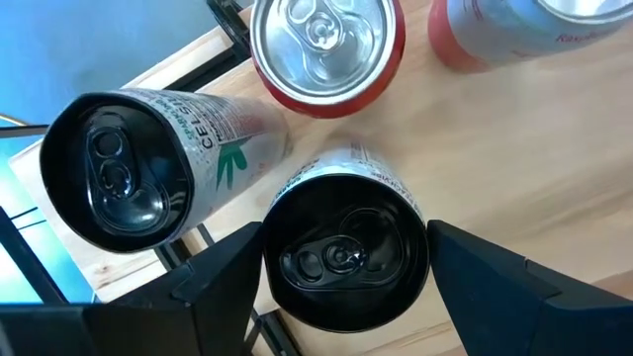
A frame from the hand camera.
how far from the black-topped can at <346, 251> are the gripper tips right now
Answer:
0.006 metres
